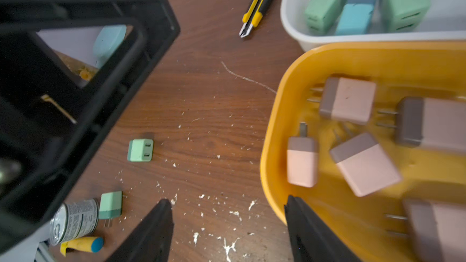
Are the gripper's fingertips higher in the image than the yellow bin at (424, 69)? No
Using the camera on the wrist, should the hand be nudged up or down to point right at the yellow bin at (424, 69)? Up
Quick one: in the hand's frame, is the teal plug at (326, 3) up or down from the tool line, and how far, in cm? Up 9.4 centimeters
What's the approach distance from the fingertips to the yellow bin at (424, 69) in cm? About 9.3 centimeters
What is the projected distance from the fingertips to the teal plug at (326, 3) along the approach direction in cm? About 17.9 centimeters
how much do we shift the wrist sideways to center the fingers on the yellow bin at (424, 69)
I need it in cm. Right 17.5 centimeters
